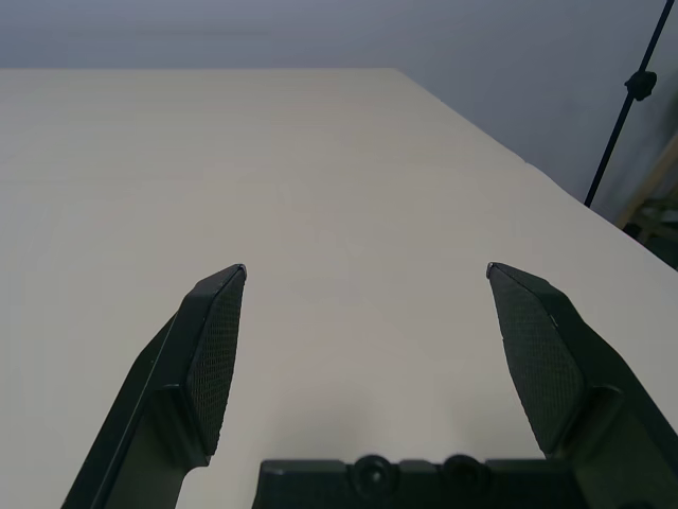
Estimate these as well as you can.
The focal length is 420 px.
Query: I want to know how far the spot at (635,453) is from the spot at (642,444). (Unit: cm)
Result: Approx. 0.3 cm.
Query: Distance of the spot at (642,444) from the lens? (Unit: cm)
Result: Approx. 6.7 cm.
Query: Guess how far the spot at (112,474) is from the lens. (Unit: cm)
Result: Approx. 6.2 cm.
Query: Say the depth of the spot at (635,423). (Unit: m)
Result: Approx. 0.069 m.
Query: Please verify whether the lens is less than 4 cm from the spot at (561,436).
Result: No.
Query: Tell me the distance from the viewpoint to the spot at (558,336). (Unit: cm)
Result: Approx. 8.7 cm.
